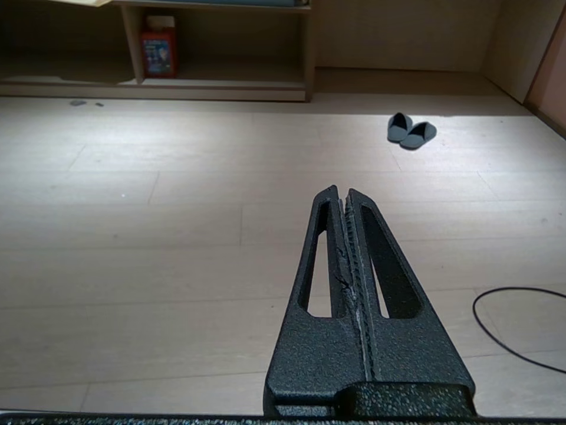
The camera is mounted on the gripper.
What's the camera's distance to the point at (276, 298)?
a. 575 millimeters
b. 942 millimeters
b
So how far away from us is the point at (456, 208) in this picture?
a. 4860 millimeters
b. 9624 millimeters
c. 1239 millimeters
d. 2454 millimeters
c
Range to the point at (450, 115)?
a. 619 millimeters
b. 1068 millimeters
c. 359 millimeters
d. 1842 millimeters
d
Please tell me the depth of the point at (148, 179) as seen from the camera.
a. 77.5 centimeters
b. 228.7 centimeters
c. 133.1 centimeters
c
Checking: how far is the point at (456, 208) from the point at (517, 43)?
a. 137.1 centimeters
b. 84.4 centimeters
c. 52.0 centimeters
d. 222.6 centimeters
a
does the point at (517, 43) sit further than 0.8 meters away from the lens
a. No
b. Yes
b
